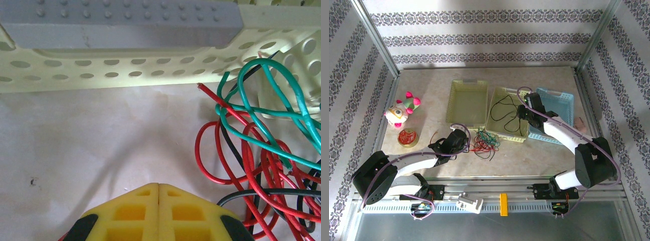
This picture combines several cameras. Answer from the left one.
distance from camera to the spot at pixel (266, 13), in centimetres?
About 7.7 cm.
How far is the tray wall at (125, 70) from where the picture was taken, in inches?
About 4.6 in.
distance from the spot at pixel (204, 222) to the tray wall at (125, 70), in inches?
About 3.5 in.
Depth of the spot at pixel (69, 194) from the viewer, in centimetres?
About 11.8 cm.
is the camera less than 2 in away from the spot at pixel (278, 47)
No.
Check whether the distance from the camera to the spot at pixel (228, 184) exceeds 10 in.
No.
